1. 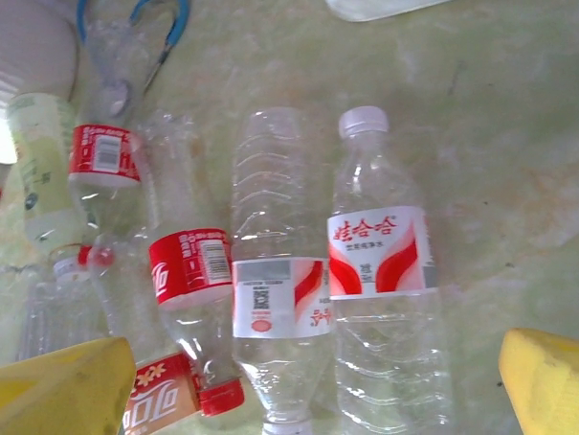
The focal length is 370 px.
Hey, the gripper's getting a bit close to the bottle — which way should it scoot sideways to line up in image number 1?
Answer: right
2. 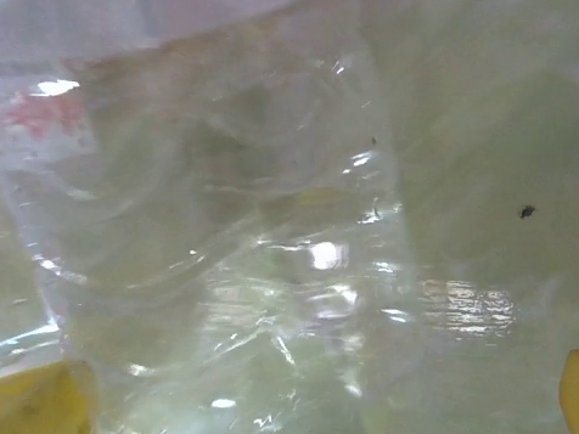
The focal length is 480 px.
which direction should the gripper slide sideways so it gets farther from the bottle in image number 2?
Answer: right
